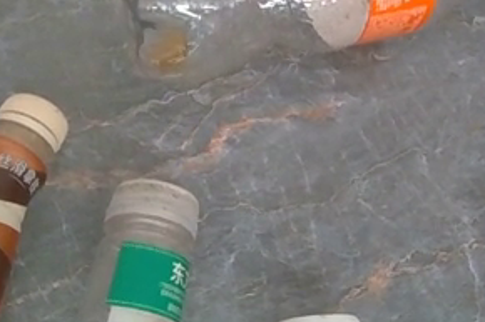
Is the green neck label seen at (149, 281) narrow enough for the fingers, given they open to 5 cm?
1. Yes 2. No

1

Which way sideways should the green neck label seen at (149, 281) move so that it sits halfway across the photo horizontally?
1. left 2. right

2

